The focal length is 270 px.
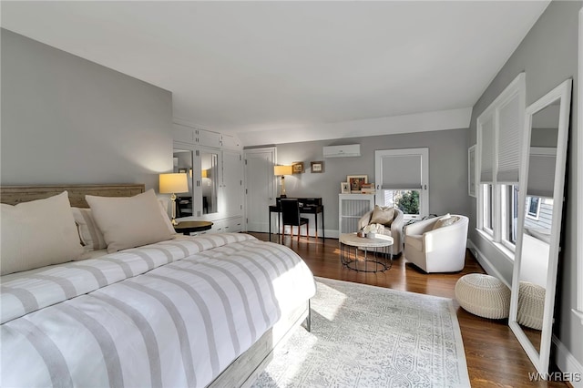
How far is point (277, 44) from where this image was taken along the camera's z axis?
2387mm

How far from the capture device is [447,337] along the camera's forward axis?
6.81ft

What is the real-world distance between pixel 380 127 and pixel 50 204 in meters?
5.11

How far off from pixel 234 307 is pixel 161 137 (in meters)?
2.82

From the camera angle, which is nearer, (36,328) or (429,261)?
(36,328)

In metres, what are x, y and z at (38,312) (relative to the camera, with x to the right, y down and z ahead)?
(-0.89, 0.42, 0.93)

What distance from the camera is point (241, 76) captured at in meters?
3.10

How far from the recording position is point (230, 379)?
1276mm

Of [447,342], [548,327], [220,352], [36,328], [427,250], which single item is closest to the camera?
[36,328]

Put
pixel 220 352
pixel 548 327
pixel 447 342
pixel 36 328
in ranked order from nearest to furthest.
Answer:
pixel 36 328
pixel 220 352
pixel 548 327
pixel 447 342

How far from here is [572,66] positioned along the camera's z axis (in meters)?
1.59

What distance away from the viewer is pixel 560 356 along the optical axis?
1646 mm

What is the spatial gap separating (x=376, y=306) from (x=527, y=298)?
1162 mm

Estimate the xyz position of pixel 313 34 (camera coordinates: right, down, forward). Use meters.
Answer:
(0.19, -1.34, 2.23)

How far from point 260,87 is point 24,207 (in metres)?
2.63

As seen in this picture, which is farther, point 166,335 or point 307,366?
point 307,366

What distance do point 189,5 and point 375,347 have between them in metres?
2.79

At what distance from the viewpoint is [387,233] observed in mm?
4250

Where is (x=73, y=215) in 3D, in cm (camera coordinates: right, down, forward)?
(-168, 16, 204)

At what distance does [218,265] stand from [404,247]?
10.9ft

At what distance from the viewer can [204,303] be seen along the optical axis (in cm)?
119

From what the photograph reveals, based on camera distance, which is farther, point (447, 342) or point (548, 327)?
point (447, 342)

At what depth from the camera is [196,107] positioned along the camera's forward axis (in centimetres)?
428
